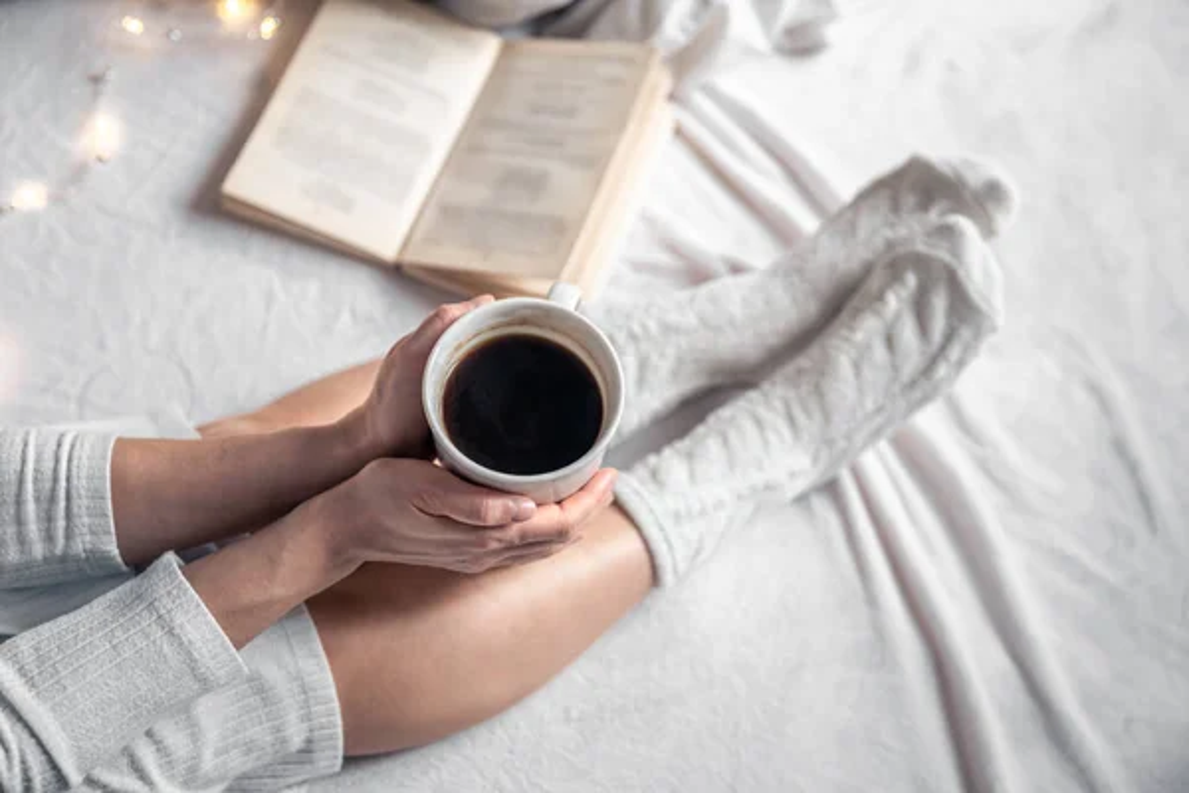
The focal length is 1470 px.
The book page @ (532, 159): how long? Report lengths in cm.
18.2 centimeters
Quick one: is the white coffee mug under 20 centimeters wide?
yes
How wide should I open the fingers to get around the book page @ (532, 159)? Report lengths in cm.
9.8 centimeters
